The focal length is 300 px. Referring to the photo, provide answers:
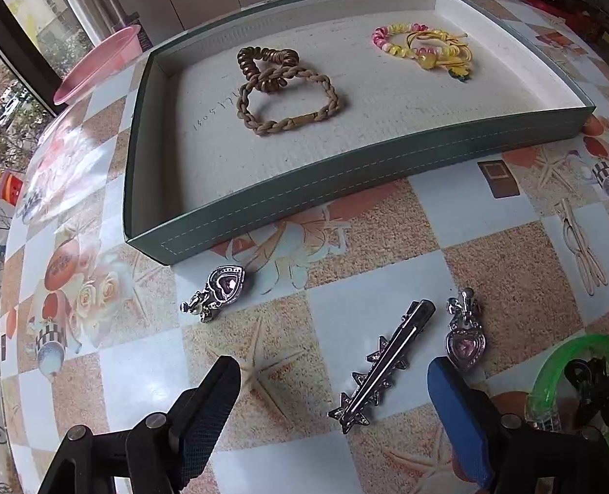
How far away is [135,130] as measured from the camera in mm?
162

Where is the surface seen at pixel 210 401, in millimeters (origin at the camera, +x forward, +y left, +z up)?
(82, 31, -47)

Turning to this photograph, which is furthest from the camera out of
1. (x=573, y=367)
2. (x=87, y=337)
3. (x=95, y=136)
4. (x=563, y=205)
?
(x=95, y=136)

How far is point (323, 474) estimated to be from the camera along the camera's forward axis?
0.101 meters

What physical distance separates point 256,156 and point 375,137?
68 millimetres

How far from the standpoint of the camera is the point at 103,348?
0.144 m

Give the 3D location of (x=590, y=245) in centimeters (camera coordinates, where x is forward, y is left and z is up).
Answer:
(11.5, -16.3, 0.7)

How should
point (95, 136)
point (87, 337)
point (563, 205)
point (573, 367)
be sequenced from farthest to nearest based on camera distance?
point (95, 136) > point (87, 337) > point (563, 205) > point (573, 367)

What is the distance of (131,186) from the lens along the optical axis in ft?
0.462

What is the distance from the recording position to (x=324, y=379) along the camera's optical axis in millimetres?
118

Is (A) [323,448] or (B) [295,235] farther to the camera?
(B) [295,235]

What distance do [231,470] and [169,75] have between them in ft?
1.025

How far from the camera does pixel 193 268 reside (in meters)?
0.152

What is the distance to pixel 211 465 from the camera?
10.9cm

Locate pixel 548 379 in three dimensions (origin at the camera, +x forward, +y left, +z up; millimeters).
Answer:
(89, -105, -55)

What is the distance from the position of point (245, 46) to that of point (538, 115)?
0.241 metres

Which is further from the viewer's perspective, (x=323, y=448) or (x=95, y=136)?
(x=95, y=136)

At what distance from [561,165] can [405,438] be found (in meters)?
0.190

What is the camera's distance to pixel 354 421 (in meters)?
0.105

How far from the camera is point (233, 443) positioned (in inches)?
4.44

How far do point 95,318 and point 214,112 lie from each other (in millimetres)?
158

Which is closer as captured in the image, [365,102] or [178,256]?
[178,256]

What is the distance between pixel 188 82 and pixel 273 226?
0.175 meters
